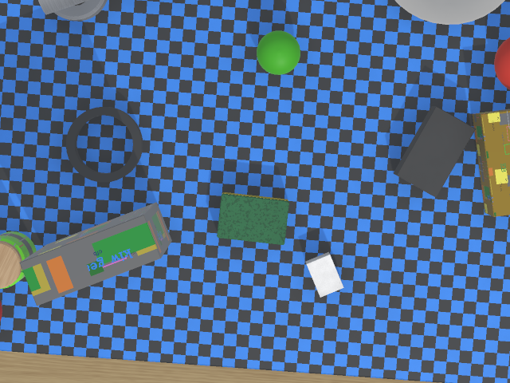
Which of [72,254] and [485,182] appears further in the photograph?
[485,182]

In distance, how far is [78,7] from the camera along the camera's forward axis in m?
1.74

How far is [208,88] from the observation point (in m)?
1.78

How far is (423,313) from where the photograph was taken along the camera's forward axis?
179.8cm

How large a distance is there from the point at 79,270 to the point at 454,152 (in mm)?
507

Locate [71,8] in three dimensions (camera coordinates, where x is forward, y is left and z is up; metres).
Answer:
(1.739, 0.235, 0.234)

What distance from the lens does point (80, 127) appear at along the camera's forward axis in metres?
1.77

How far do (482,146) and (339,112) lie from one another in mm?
192

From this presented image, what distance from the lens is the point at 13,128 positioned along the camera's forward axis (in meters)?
1.78

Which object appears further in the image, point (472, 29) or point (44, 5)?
point (472, 29)

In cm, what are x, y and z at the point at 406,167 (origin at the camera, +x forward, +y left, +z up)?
(174.3, -19.4, 3.1)

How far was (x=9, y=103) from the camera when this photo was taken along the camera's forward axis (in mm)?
1781

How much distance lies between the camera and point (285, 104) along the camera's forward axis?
5.844 ft

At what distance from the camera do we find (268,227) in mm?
1753

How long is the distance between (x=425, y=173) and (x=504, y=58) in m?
0.18

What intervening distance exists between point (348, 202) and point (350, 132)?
0.09 m
